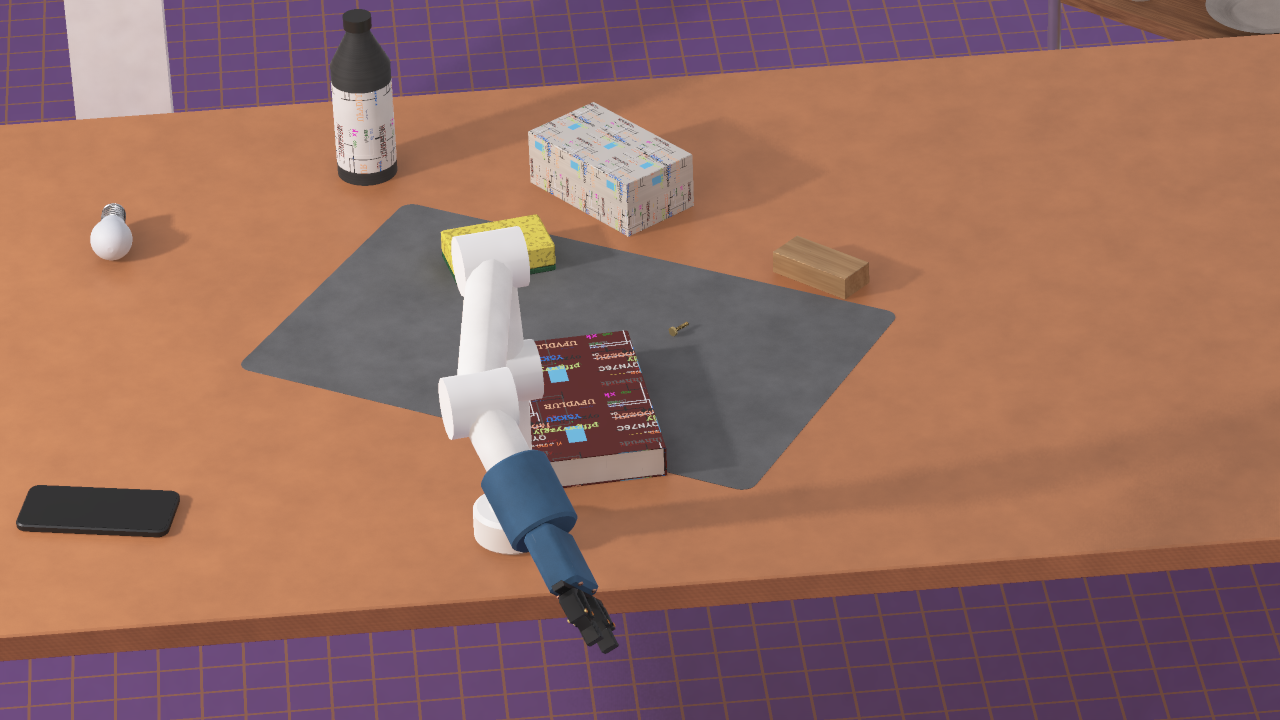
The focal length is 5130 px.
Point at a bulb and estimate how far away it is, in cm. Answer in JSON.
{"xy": [111, 233], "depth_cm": 528.6}
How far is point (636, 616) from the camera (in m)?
6.133
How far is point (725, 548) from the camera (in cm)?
482.6
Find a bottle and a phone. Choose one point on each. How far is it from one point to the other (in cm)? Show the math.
Bottle: at (363, 105), depth ~ 537.6 cm
Phone: at (98, 511), depth ~ 489.9 cm
Offset in the image plane ~ 47.0 cm
Depth offset = 537.6 - 489.9 = 47.7 cm
Straight-line distance = sqrt(offset in the image plane**2 + depth offset**2) = sqrt(47.0**2 + 47.7**2) = 67.0 cm
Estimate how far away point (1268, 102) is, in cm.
551.6
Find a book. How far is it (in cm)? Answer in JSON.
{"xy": [596, 412], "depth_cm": 497.4}
